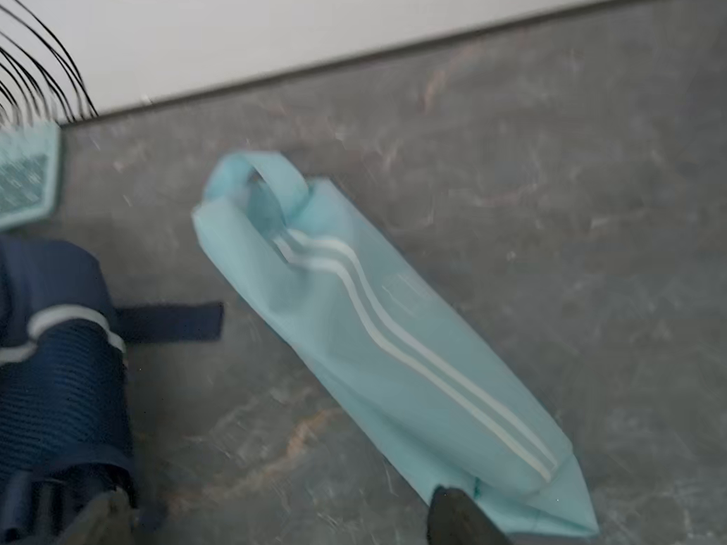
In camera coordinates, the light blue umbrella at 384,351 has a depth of 23.2 cm.
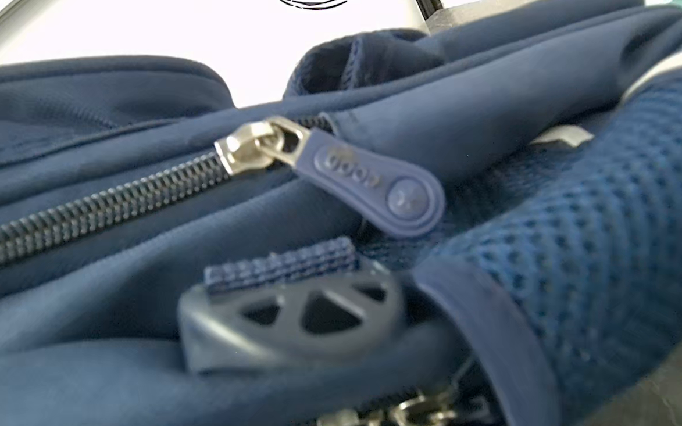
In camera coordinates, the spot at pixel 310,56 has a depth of 11.9 cm.
